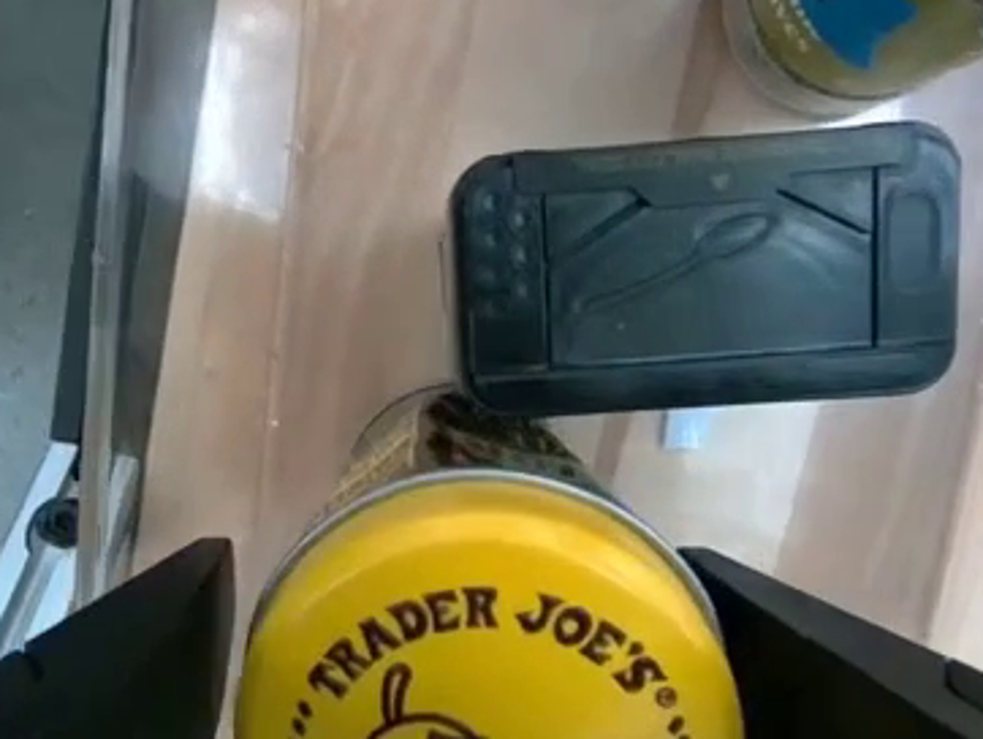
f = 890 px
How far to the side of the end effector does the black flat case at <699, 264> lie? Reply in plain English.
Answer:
The sideways correction needed to align the end effector with the black flat case at <699, 264> is 26 millimetres to the right.
